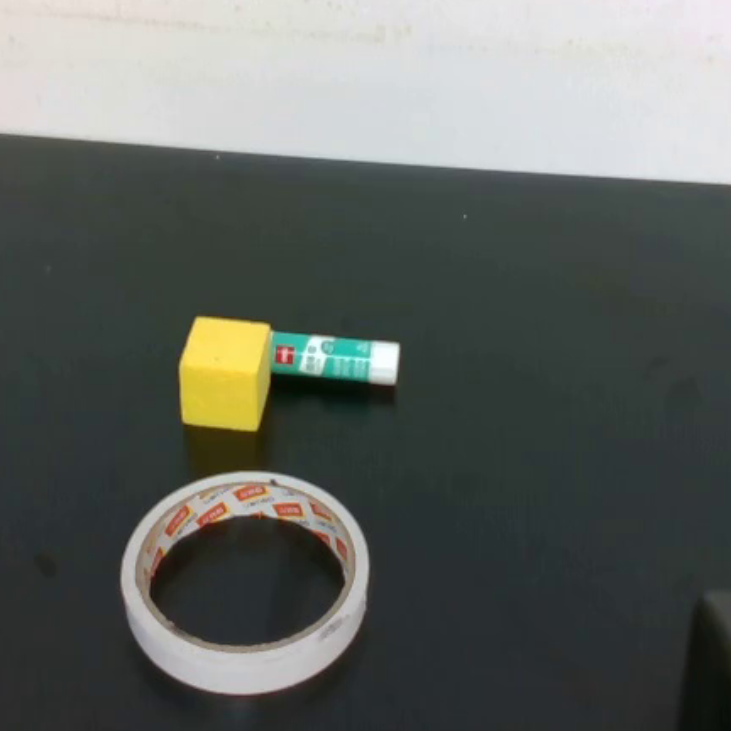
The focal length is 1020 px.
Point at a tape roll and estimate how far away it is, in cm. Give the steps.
Location: (278, 665)
Opposite edges: (120, 583), (366, 583)
Span in pixels = 366 − 120 = 246 px
Physical span ≈ 9.5 cm
Depth = focal length × physical span ÷ span in pixels = 1020 × 9.5 ÷ 246 = 39.4 cm
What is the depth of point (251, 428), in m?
0.493
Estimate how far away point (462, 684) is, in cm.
39.5
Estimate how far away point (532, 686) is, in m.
0.397
